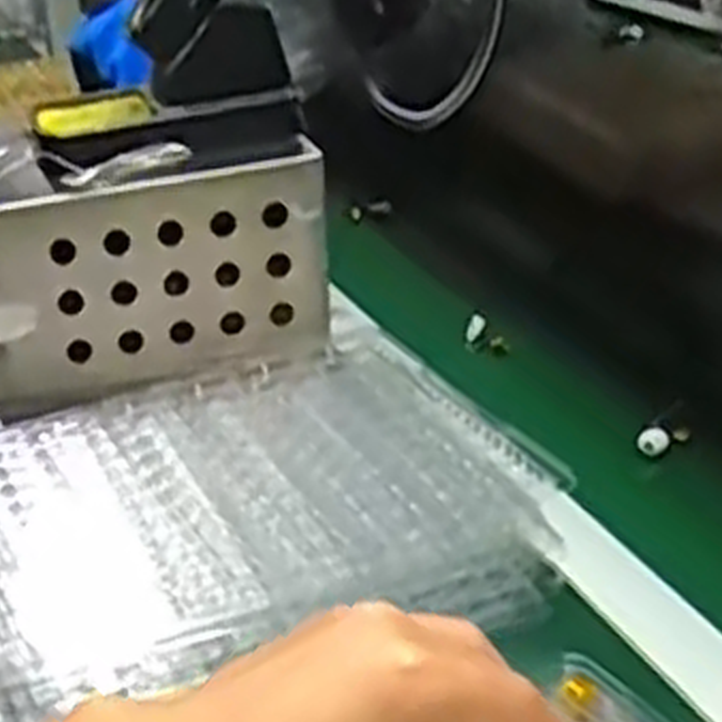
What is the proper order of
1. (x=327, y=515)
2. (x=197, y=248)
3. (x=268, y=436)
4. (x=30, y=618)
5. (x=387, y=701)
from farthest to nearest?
(x=197, y=248) → (x=268, y=436) → (x=327, y=515) → (x=30, y=618) → (x=387, y=701)

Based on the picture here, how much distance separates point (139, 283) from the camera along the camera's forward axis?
72.6 cm

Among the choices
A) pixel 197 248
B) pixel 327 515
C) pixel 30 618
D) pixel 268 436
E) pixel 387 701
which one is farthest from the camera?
pixel 197 248

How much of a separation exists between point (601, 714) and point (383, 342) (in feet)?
0.914

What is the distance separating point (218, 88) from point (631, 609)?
36.8 cm

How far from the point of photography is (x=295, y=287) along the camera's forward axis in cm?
75.7

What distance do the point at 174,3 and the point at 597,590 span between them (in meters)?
0.393

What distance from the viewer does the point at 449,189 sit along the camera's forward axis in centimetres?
122.6

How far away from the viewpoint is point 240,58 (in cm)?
73.8

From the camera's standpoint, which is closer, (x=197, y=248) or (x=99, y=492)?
(x=99, y=492)

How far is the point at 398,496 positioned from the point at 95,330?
22.9cm

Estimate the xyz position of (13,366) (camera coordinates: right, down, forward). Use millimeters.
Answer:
(-197, 2, 718)

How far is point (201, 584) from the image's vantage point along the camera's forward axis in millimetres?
546

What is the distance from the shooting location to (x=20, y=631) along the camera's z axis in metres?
0.520

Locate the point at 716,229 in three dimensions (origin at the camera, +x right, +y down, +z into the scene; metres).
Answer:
(0.314, -0.113, 1.206)

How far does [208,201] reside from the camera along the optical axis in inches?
28.32

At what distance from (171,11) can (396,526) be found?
330 mm

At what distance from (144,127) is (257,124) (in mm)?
68

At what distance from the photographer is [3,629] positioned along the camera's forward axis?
52.5cm

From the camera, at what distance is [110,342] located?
73.6 cm

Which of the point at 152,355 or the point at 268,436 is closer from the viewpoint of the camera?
the point at 268,436

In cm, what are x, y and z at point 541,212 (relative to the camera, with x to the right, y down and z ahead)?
(16.3, -13.3, 122.9)

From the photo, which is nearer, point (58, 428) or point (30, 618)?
point (30, 618)
